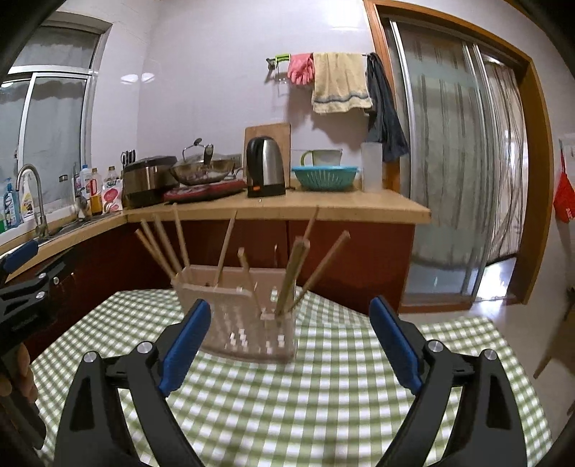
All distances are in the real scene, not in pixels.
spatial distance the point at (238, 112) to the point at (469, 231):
1.70 meters
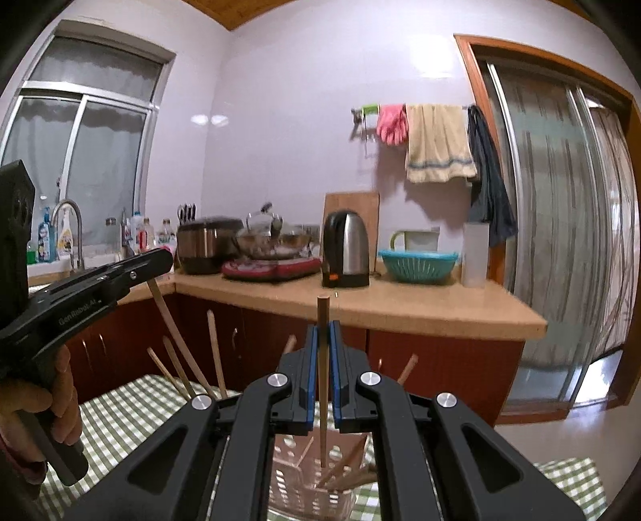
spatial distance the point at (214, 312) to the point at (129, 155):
1.29 meters
